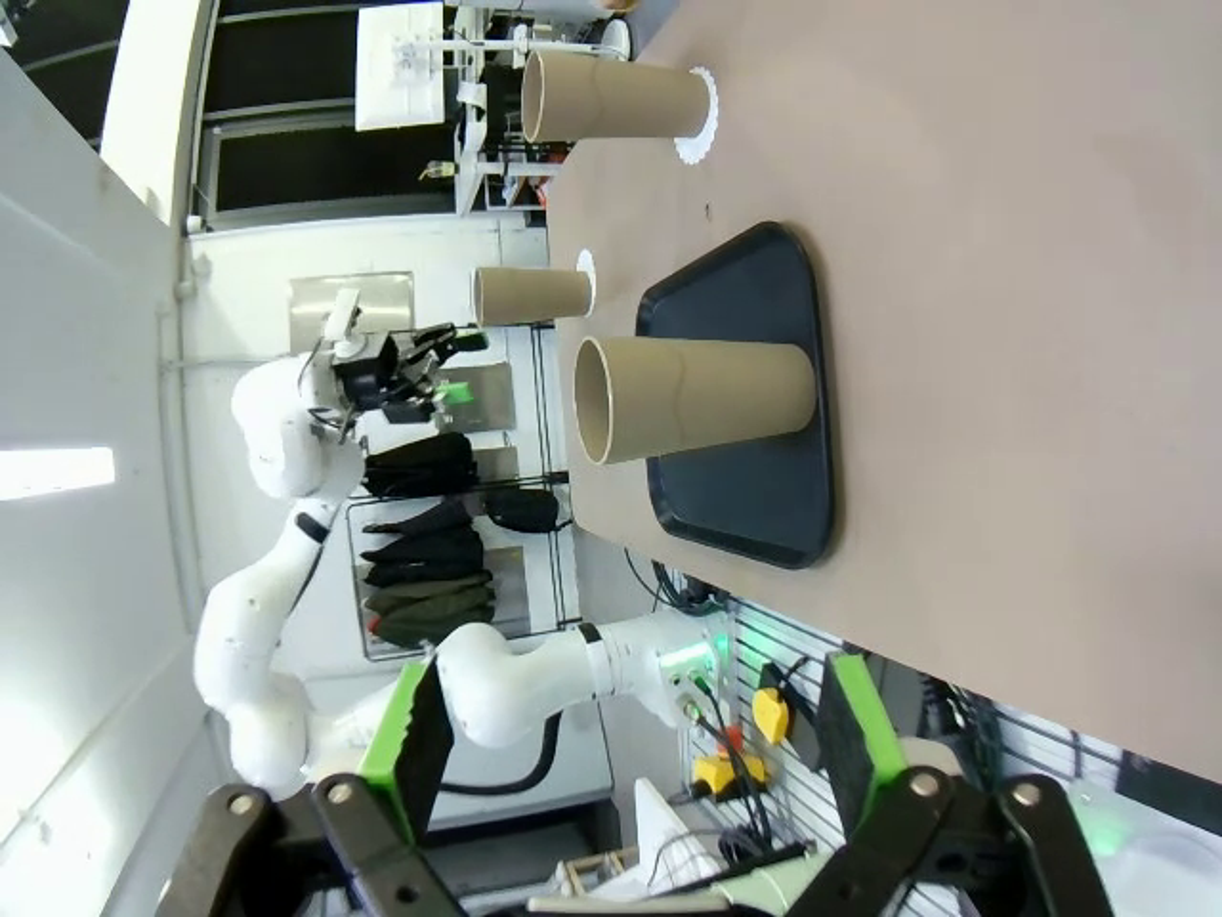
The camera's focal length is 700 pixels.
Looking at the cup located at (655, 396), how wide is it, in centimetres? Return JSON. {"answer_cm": 7.1}
